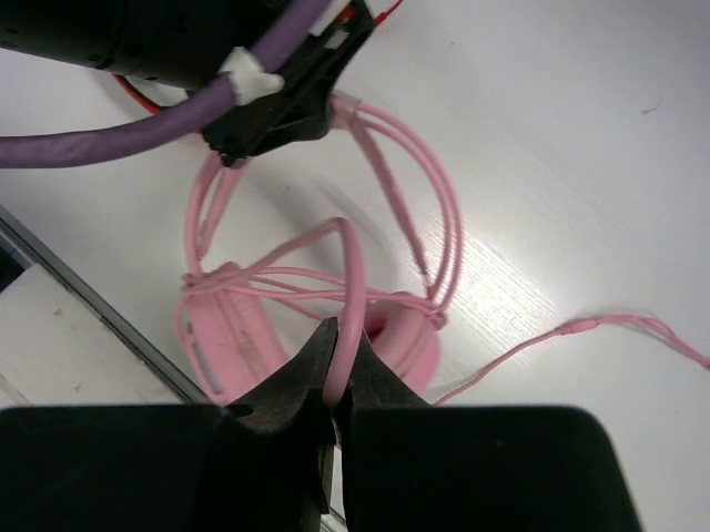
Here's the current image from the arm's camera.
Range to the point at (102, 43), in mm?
around 139mm
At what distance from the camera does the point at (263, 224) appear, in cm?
around 41.1cm
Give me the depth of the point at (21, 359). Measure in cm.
around 38.1cm
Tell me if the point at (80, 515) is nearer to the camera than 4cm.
yes
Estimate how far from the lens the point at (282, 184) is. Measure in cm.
around 41.6cm
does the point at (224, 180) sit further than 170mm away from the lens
yes
